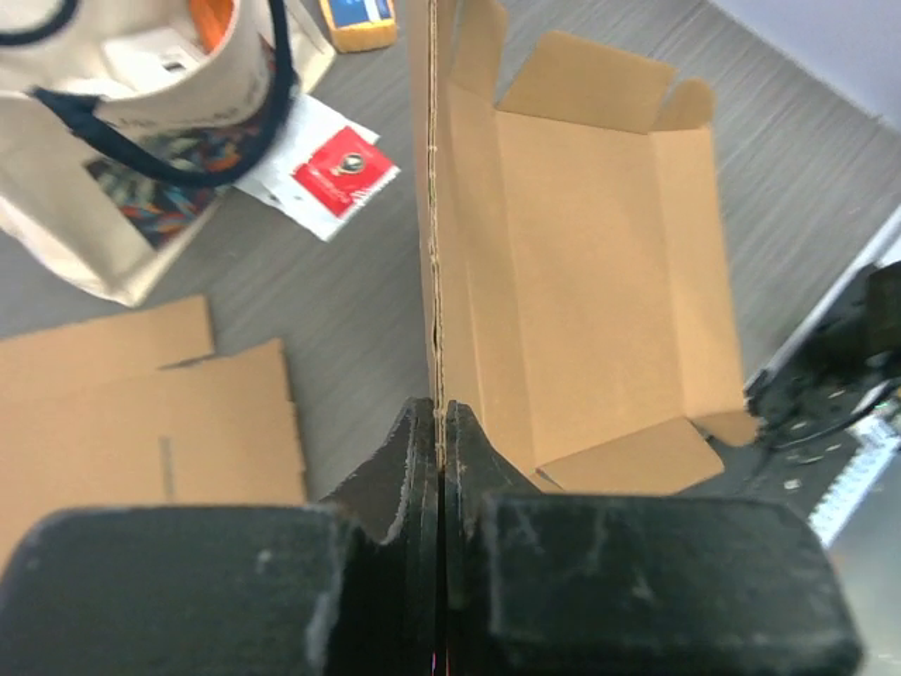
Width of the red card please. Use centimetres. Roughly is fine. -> about 8 cm
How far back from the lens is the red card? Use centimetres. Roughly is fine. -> about 55 cm
